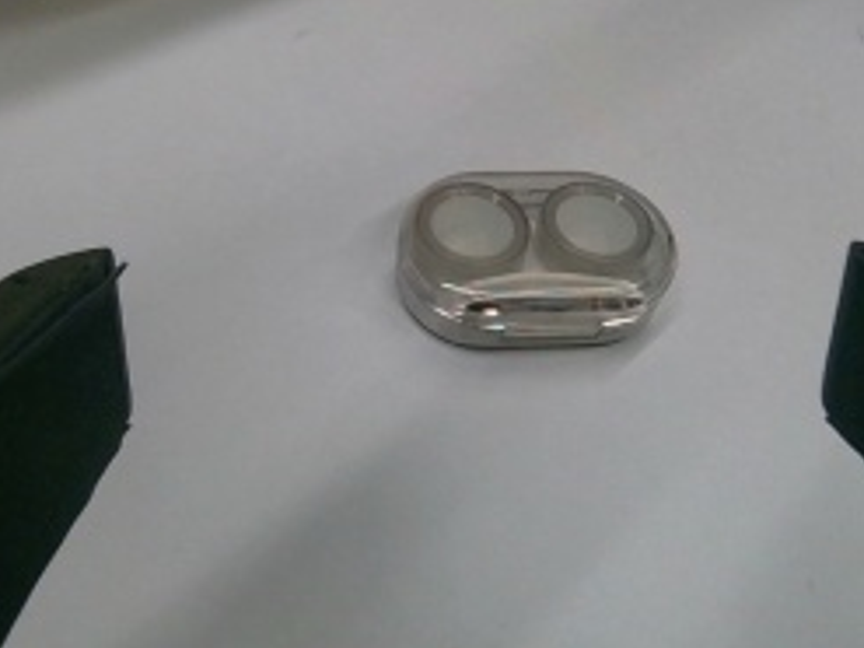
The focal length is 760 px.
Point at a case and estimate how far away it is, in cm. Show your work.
Pixel: (536, 264)
Edge pixels: (397, 260), (676, 260)
Span in pixels = 676 − 397 = 279 px
Real span ≈ 6.5 cm
Distance from the camera = focal length × real span / span in pixels = 760 × 6.5 / 279 = 17.7 cm
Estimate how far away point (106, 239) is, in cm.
18.4
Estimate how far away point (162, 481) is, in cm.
14.8
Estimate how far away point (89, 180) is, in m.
0.196
